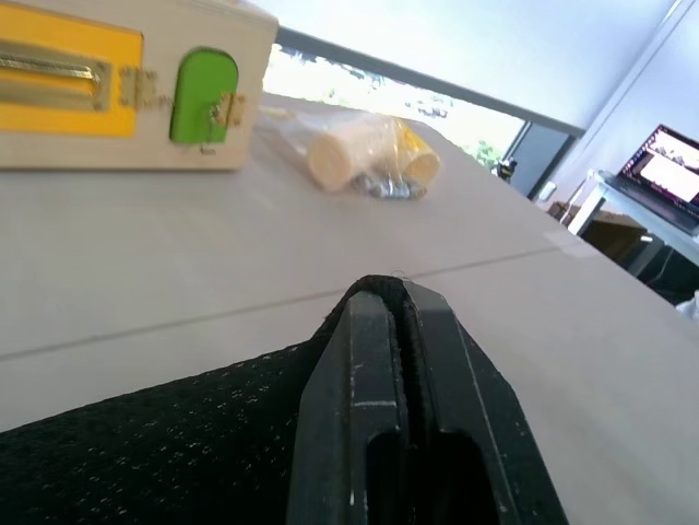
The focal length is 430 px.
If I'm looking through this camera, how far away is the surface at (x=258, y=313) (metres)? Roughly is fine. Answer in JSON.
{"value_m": 0.26}

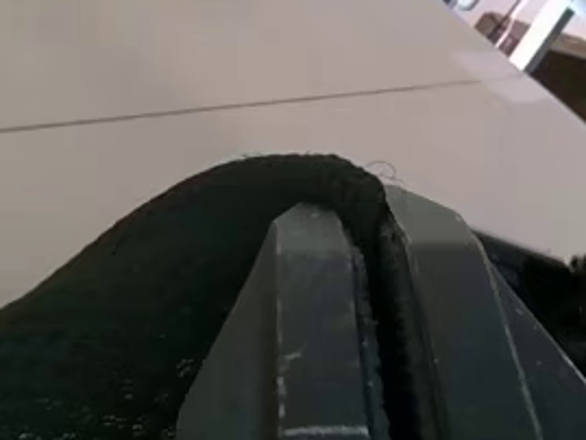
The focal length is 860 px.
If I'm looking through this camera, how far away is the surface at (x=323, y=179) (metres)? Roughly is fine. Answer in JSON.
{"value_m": 0.10}

